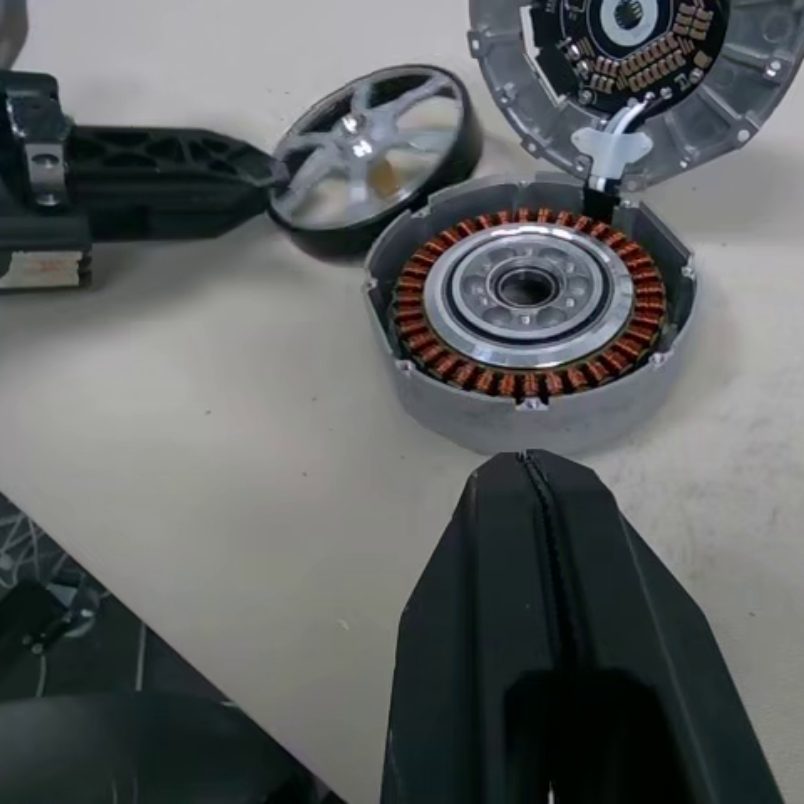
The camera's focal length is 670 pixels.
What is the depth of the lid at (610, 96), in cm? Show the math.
True size ~ 8.3 cm
Opposite edges: (494, 96), (783, 96)
Size in the image = 783 - 494 = 289 px
Depth = focal length * true size / size in the image = 670 * 8.3 / 289 = 19.2 cm
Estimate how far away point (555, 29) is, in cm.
19.2
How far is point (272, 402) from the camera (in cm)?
20.7
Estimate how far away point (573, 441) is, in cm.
17.9
